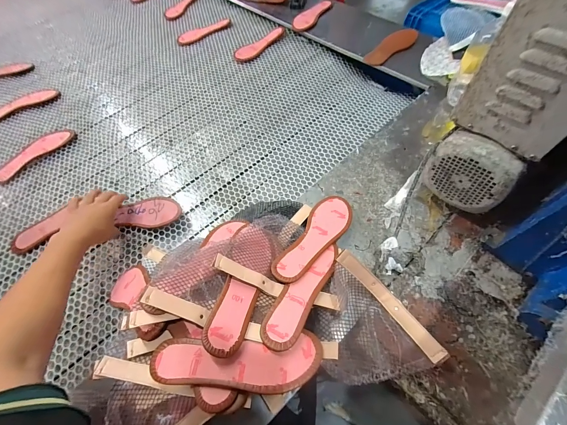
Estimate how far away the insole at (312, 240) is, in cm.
48.7
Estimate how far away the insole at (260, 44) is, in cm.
93.0
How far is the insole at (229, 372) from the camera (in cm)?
35.3
